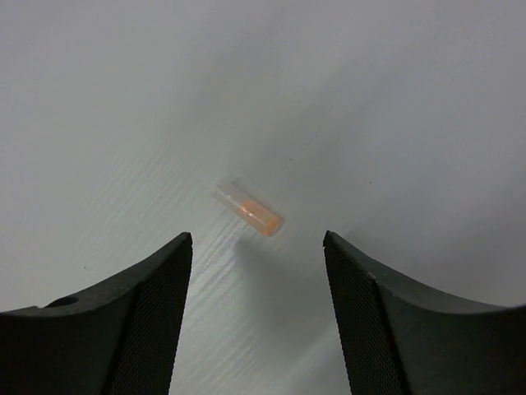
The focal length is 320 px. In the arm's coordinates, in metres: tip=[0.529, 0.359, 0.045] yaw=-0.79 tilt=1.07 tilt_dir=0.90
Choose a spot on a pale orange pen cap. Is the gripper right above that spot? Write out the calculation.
Pale orange pen cap: pixel (246, 209)
Going straight down, the gripper lands at: (269, 246)
Offset right in the image ≈ -0.013 m
Offset up in the image ≈ 0.021 m
Image right, in the arm's axes = (cos(yaw), sin(yaw)) = (cos(-0.79), sin(-0.79)) = (0.704, -0.710)
Image up, in the arm's axes = (-sin(yaw), cos(yaw)) = (0.710, 0.704)
Move = offset right · image right + offset up · image up = -0.013 · (0.704, -0.710) + 0.021 · (0.710, 0.704) = (0.006, 0.024) m
New position = tip + move = (0.529, 0.359) + (0.006, 0.024) = (0.535, 0.383) m
Distance to move = √(0.006² + 0.024²) = 0.025 m
Lined up (within 0.02 m)? 0.025 ≥ 0.02, so no
